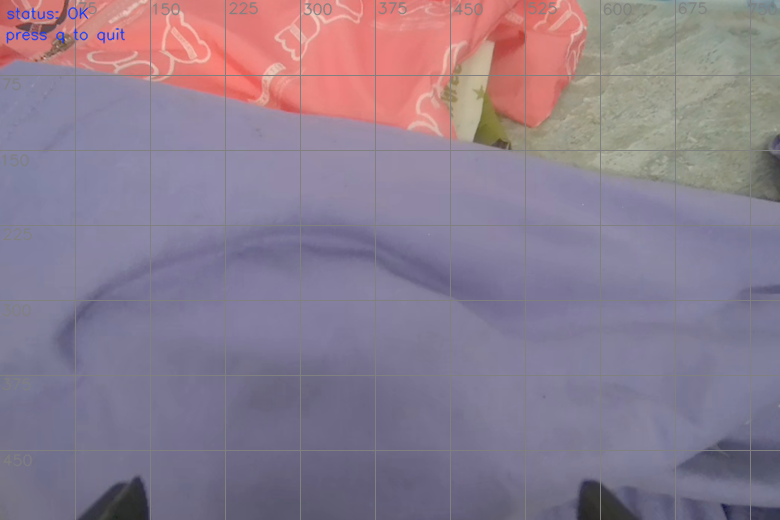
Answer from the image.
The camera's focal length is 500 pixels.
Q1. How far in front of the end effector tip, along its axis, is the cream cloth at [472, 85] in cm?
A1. 26.5cm

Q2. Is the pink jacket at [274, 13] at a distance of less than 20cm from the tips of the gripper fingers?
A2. no

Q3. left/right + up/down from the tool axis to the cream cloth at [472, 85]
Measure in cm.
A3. right: 8.0cm, then up: 1.7cm

